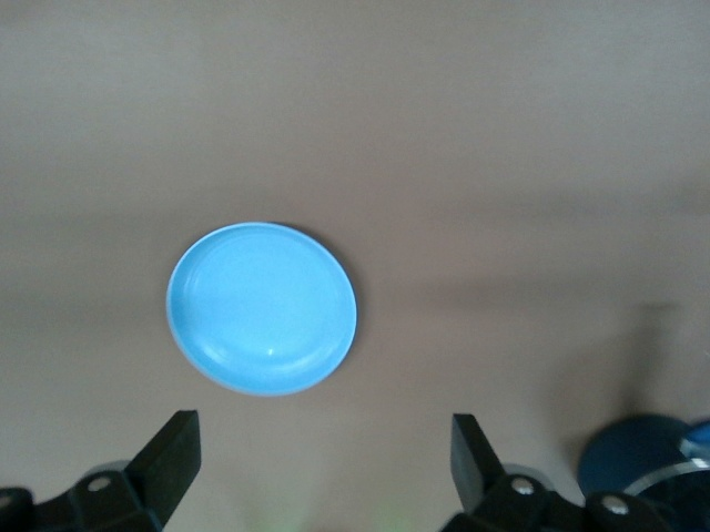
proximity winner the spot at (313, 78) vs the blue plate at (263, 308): the spot at (313, 78)
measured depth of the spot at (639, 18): 372 mm
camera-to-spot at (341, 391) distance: 510 mm
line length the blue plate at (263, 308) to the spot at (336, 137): 196 mm
